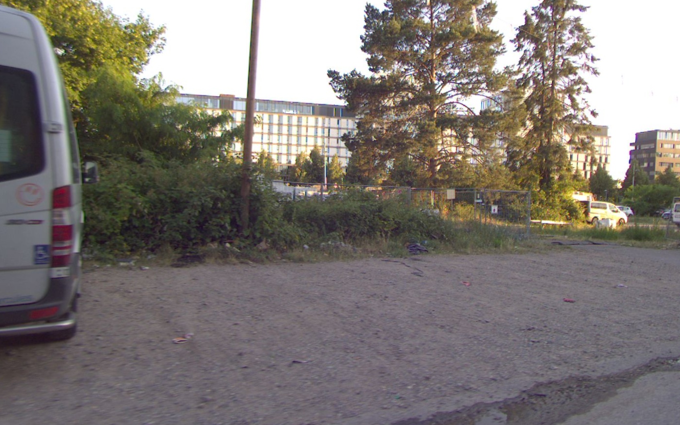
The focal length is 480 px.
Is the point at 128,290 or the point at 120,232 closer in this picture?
the point at 128,290

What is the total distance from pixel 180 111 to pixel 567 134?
2805 centimetres

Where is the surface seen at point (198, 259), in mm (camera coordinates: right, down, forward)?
(-2604, 834, 8928)

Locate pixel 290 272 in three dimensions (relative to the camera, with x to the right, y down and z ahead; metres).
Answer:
(-0.83, 0.98, 8.19)

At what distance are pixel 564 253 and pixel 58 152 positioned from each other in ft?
41.6

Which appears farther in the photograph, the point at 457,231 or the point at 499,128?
the point at 499,128

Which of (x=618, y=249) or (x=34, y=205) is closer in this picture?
(x=34, y=205)

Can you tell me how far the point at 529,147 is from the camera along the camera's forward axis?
37807 mm

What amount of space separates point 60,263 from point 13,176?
686 mm

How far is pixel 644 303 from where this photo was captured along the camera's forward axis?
284 inches

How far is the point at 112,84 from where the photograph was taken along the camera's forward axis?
15.2 meters

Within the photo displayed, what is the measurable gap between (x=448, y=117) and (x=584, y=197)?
15210 millimetres

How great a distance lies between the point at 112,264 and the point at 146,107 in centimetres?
919

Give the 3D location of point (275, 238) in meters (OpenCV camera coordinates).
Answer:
(-1.38, 0.53, 10.31)

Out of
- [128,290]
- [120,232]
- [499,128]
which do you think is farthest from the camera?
[499,128]

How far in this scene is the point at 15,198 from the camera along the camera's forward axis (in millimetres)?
3362

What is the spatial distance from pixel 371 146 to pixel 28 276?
28211mm

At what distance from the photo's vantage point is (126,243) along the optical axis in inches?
359

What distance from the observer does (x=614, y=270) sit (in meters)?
10.4

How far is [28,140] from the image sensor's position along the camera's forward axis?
3433mm

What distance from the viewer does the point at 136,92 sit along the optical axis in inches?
686

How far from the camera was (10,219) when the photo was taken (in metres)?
3.35

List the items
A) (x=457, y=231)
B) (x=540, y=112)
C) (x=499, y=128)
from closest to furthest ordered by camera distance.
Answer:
(x=457, y=231) < (x=499, y=128) < (x=540, y=112)
